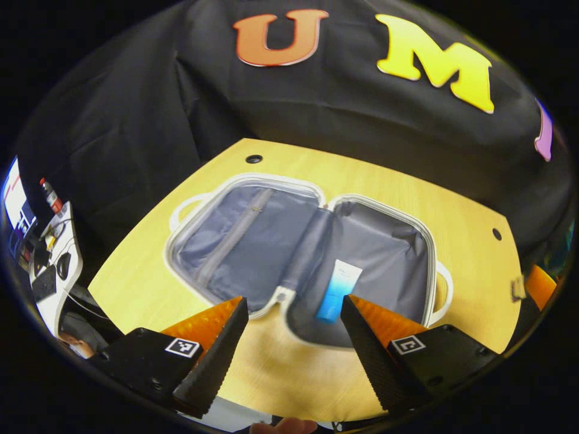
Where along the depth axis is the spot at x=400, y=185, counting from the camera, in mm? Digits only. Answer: 481
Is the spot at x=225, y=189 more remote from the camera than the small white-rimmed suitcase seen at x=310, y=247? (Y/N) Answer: Y
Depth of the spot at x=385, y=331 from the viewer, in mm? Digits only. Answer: 81
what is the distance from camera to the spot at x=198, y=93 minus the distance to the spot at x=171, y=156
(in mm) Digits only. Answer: -126
